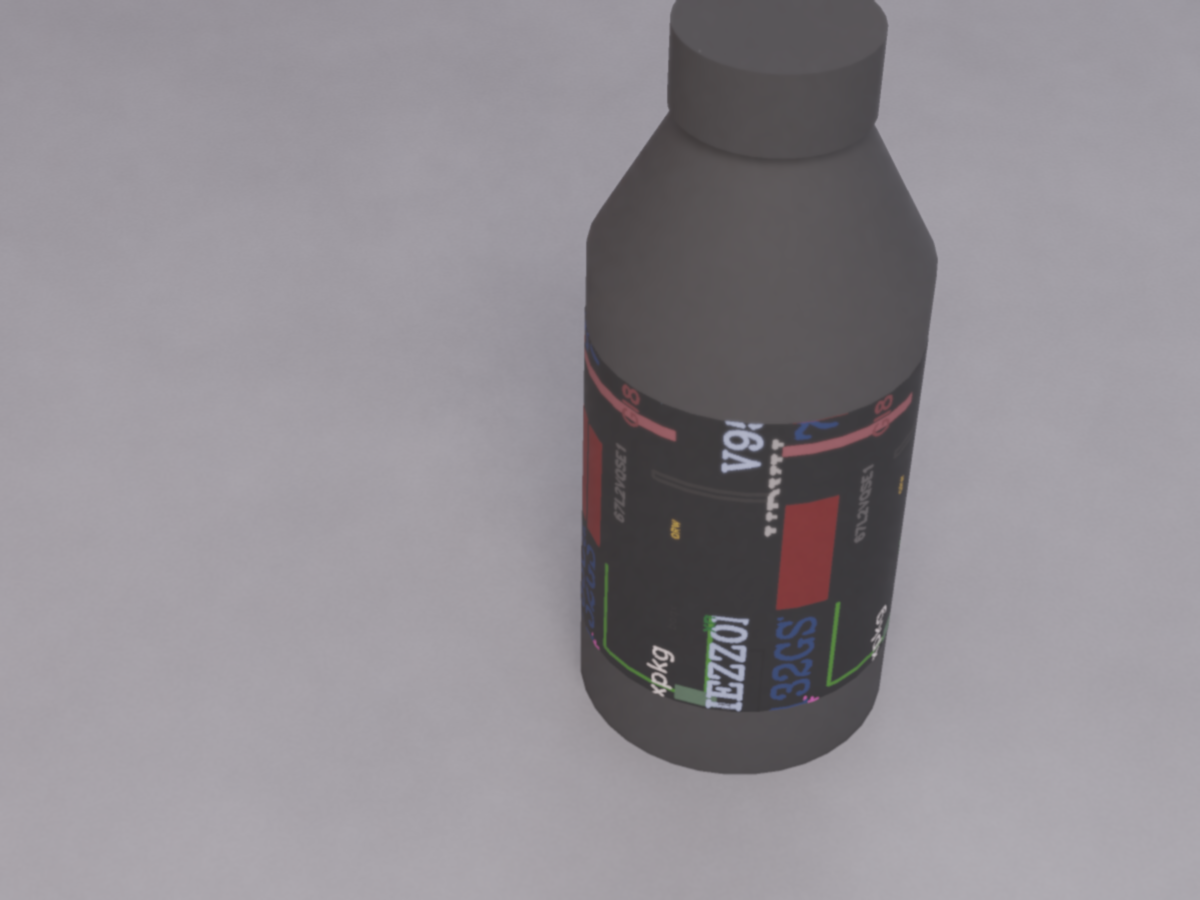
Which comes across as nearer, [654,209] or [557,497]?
[654,209]

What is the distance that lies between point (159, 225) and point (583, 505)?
17.1 centimetres

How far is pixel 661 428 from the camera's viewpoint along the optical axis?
31.7cm

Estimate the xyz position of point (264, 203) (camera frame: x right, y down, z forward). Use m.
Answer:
(-0.075, -0.055, 0.488)

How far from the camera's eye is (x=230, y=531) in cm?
40.3

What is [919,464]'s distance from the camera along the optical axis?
421 millimetres

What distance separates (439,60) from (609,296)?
9.48 inches

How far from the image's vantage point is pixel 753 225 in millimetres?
300

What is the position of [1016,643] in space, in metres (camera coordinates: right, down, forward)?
(0.073, 0.034, 0.383)

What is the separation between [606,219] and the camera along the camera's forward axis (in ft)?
1.05

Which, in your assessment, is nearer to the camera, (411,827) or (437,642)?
(411,827)

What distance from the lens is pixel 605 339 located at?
1.047ft

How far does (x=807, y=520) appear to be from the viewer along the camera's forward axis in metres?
0.32

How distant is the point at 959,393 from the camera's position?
0.44 meters

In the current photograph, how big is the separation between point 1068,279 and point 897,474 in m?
0.15

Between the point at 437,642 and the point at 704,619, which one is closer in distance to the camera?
the point at 704,619

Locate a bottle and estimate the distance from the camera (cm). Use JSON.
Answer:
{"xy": [751, 394], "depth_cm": 30.8}

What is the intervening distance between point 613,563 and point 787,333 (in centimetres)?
5.8
